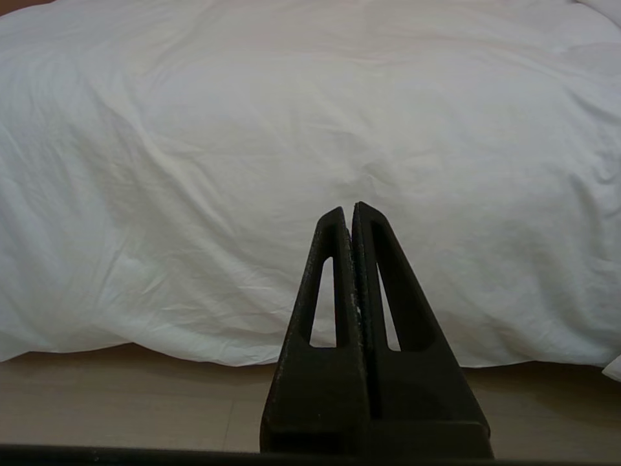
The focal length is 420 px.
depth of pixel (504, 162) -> Depth: 20 inches.
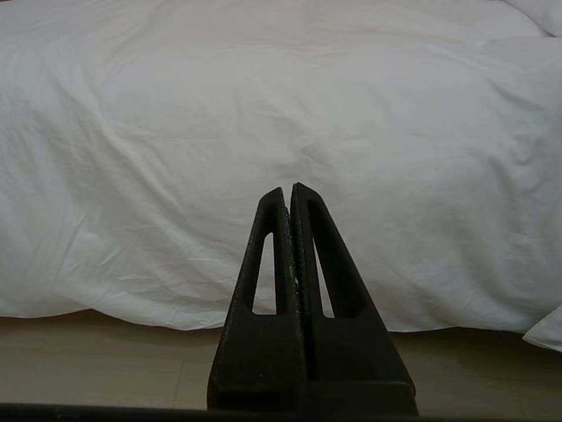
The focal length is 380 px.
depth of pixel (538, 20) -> Depth: 29 inches.
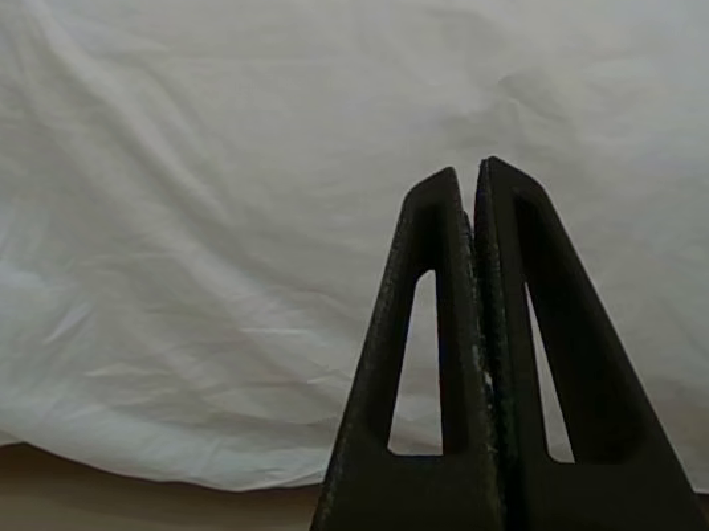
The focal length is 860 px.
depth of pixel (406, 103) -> Depth: 20 inches.
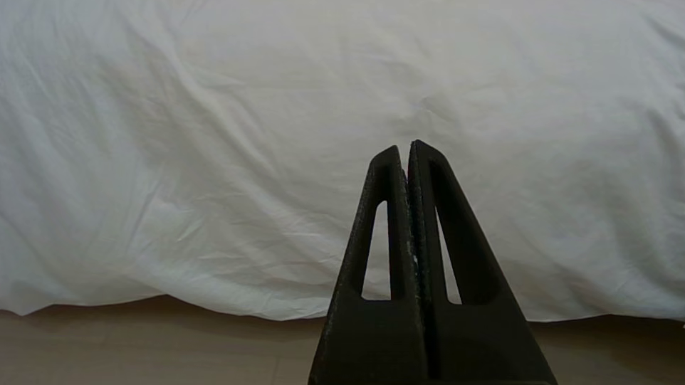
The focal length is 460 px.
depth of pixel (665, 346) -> Depth: 32 inches.
